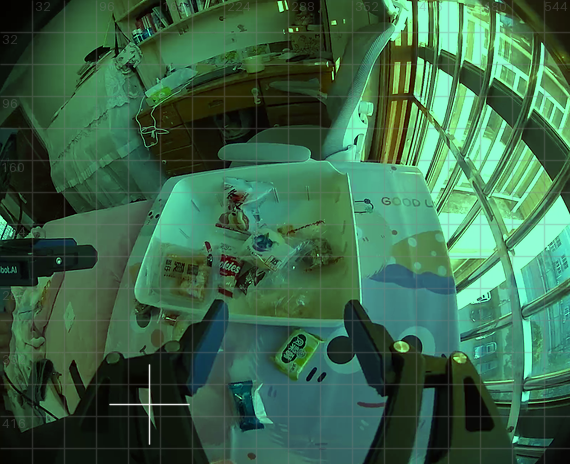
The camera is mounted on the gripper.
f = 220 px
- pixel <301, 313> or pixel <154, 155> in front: pixel <301, 313>
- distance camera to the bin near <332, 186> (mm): 375
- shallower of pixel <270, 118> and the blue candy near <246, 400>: blue candy near <246, 400>
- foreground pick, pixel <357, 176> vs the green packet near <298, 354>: green packet near <298, 354>
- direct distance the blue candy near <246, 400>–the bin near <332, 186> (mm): 367
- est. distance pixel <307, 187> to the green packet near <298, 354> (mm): 276
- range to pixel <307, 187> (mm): 385
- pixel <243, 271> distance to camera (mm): 350
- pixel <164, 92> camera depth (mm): 905
